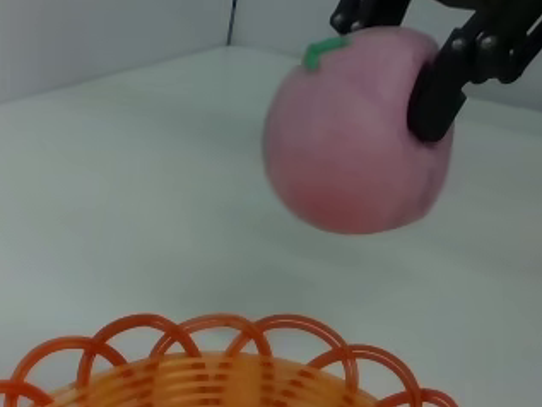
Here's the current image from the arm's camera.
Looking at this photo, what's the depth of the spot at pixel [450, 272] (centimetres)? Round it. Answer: Estimated at 49 cm.
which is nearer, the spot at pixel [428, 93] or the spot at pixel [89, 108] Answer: The spot at pixel [428, 93] is closer to the camera.
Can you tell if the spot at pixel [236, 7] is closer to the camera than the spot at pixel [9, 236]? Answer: No
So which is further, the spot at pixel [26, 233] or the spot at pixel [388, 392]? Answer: It's the spot at pixel [26, 233].
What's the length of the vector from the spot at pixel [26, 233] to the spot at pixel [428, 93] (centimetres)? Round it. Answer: Somewhere around 21 cm.
